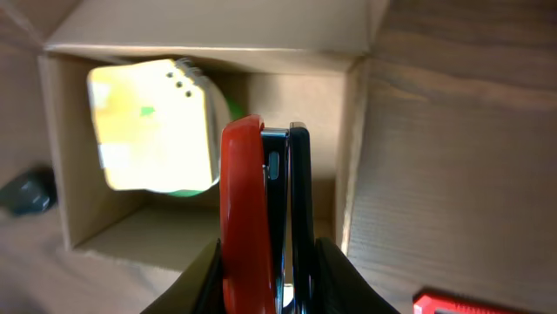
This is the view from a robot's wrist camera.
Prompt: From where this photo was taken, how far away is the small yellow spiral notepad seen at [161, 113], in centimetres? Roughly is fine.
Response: Estimated at 17 centimetres.

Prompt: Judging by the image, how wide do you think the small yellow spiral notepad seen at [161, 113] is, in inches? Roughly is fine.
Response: Best guess: 3 inches.

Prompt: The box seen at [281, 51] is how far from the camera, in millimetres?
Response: I'd say 148 millimetres.

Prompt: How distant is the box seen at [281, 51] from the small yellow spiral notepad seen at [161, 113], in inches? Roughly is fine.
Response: They're about 3 inches apart.

